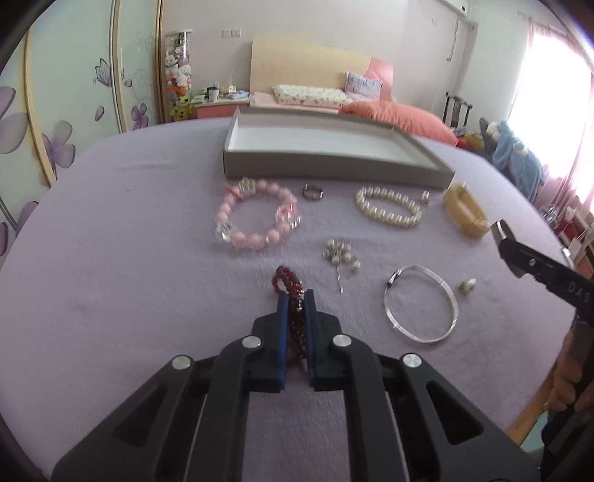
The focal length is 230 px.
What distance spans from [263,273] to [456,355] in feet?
0.539

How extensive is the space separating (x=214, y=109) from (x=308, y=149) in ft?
5.771

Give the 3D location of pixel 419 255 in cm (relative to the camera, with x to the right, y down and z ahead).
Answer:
(11.8, 1.3, 19.5)

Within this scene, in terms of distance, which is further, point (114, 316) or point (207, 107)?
point (207, 107)

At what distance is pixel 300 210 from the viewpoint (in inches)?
8.53

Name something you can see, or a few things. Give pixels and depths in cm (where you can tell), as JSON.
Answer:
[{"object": "pearl stud", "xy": [468, 286], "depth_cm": 16.7}, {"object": "grey tray", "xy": [334, 167], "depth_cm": 25.0}, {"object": "purple tabletop", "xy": [111, 260], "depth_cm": 15.0}, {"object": "dark red bead necklace", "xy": [288, 279]}]

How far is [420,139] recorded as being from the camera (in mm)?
496

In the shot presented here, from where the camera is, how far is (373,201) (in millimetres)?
244

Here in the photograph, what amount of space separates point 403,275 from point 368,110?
127.7 centimetres

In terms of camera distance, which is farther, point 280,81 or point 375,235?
point 280,81

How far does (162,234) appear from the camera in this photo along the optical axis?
176 mm

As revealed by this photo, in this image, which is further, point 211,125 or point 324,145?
point 211,125

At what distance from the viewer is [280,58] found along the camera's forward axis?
158.4 centimetres

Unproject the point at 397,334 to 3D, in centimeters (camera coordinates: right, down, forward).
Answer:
(7.1, 6.5, 14.0)

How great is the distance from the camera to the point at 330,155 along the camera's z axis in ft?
0.776

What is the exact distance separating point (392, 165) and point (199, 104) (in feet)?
6.232

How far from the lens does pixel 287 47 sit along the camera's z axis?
4.980 feet

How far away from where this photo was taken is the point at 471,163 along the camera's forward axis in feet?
1.551
